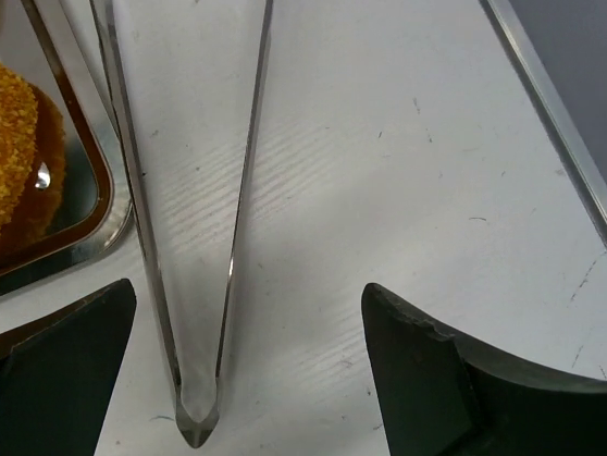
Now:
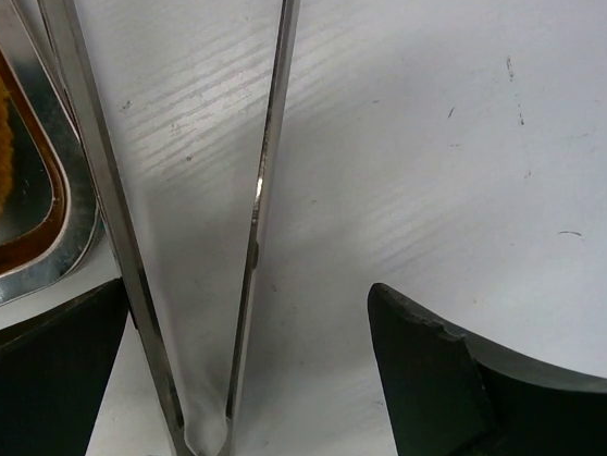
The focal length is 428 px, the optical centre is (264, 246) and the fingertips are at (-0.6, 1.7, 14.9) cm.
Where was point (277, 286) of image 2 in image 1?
[262, 263]
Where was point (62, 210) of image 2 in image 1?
[105, 206]
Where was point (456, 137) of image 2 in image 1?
[385, 151]
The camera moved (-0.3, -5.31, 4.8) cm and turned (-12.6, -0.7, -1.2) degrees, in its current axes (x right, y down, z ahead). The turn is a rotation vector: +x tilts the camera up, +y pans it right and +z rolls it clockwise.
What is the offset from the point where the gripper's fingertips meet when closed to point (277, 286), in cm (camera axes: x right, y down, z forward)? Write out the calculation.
In image 1: (262, 263)
Lens distortion: small
Corrected for the turn = (262, 263) rotated by (12.6, 0.7, 1.2) degrees = (268, 168)
Shift in y = 168 − 286 = -118 px
Pixels from centre = 168 − 246 = -78 px
Depth = (focal length × move down − pixels from centre × move ahead) ÷ shift = (428 × (-5.31) − (-78) × 4.8) ÷ (-118) = (-2272.68 − (-374.4)) ÷ (-118) = -1898.28 ÷ (-118) = 16.1 cm
Right of the camera = (x − centre x) × depth ÷ focal length = (277 − 264) × 16.1 ÷ 428 = 0.5 cm
Down from the camera = (y − centre y) × depth ÷ focal length = (286 − 246) × 16.1 ÷ 428 = 1.5 cm
Offset = (right, down, depth) − fingertips = (0.5, 1.5, 16.1) − (-0.6, 1.7, 14.9) = (1.1, -0.2, 1.2) cm
Is that point where the fingertips would close? maybe
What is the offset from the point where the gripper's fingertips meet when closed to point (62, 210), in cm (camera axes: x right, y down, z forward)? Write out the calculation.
In image 1: (105, 206)
Lens distortion: small
Corrected for the turn = (105, 206) rotated by (12.6, 0.7, 1.2) degrees = (106, 104)
Shift in y = 104 − 210 = -106 px
Pixels from centre = 104 − 246 = -142 px
Depth = (focal length × move down − pixels from centre × move ahead) ÷ shift = (428 × (-5.31) − (-142) × 4.8) ÷ (-106) = (-2272.68 − (-681.6)) ÷ (-106) = -1591.08 ÷ (-106) = 15.0 cm
Right of the camera = (x − centre x) × depth ÷ focal length = (62 − 264) × 15.0 ÷ 428 = -7.1 cm
Down from the camera = (y − centre y) × depth ÷ focal length = (210 − 246) × 15.0 ÷ 428 = -1.3 cm
Offset = (right, down, depth) − fingertips = (-7.1, -1.3, 15.0) − (-0.6, 1.7, 14.9) = (-6.5, -3.0, 0.1) cm
Is that point where the fingertips would close? no
